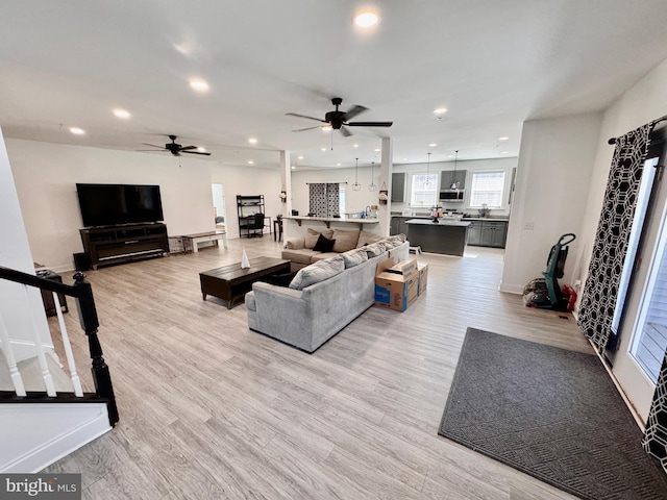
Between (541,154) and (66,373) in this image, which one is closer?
(66,373)

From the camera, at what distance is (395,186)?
9.87m

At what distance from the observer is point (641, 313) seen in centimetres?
223

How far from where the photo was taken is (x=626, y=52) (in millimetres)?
2150

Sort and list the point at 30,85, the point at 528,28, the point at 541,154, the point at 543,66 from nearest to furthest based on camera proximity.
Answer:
the point at 528,28, the point at 543,66, the point at 30,85, the point at 541,154

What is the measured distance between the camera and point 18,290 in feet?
7.77

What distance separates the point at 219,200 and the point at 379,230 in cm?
864

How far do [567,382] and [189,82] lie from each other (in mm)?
4701

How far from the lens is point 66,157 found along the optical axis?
18.7 feet

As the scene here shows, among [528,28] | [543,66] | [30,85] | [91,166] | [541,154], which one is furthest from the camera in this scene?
[91,166]

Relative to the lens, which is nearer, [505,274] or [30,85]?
[30,85]

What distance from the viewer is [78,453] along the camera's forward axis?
1.66m

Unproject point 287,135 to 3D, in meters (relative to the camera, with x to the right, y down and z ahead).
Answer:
(-0.92, -2.26, 5.19)

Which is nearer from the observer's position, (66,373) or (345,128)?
(66,373)

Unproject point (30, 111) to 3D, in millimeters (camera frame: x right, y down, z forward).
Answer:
(-4175, -1904, 3613)

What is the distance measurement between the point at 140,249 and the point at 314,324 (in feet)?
20.7

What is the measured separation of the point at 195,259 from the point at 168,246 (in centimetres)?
108

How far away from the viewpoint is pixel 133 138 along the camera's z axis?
5.20 meters

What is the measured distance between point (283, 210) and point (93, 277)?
432cm

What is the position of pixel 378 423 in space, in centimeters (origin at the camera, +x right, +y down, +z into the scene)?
(33, 126, 190)

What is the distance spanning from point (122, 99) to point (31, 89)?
0.81m

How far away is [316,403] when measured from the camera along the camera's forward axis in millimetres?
2078

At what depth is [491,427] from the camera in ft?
6.08
